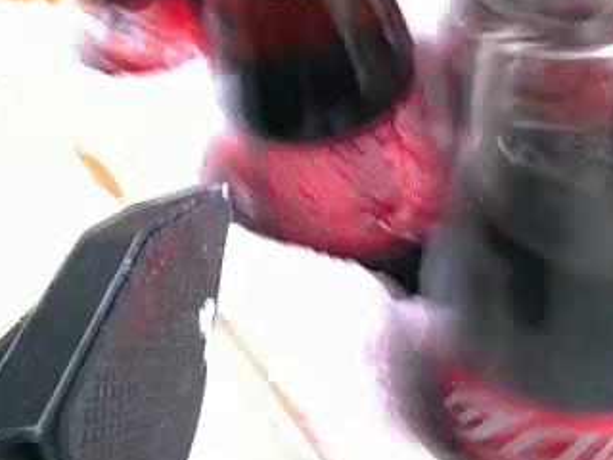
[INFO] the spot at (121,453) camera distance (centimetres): 7.0
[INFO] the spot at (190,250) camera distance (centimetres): 8.8
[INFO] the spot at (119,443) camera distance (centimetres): 7.0
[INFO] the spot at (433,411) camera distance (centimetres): 13.5
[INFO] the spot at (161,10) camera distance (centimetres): 23.4
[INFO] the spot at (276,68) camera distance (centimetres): 16.3
